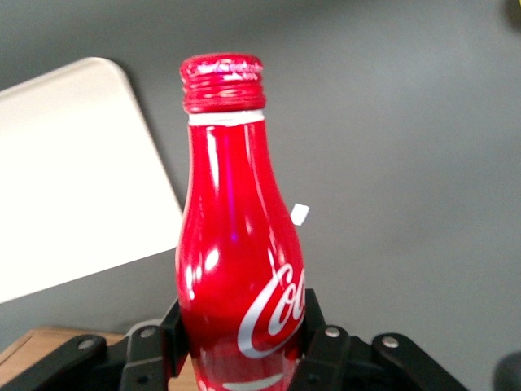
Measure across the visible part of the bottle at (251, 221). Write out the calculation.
Real size ≈ 3.7 cm
Opposite edges: (183, 221), (291, 221)
Apparent size = 291 − 183 = 108 px
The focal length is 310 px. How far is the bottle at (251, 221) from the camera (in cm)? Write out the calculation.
Depth = focal length × real size ÷ apparent size = 310 × 3.7 ÷ 108 = 10.6 cm
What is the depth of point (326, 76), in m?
0.39
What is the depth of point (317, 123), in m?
0.41
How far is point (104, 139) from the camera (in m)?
0.42
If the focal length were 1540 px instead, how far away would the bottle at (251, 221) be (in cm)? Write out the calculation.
Depth = focal length × real size ÷ apparent size = 1540 × 3.7 ÷ 108 = 52.8 cm
